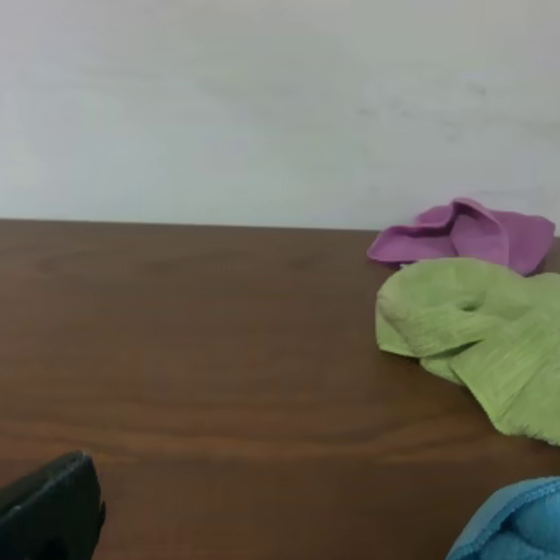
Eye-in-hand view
Query: Whether the cloth at column 552, row 537 is to the gripper's right.
(a) No
(b) Yes
Result: (b)
Query: Estimate how far from the lens the cloth at column 552, row 537 is.
(a) 218 millimeters
(b) 918 millimeters
(c) 106 millimeters
(d) 447 millimeters
Result: (a)
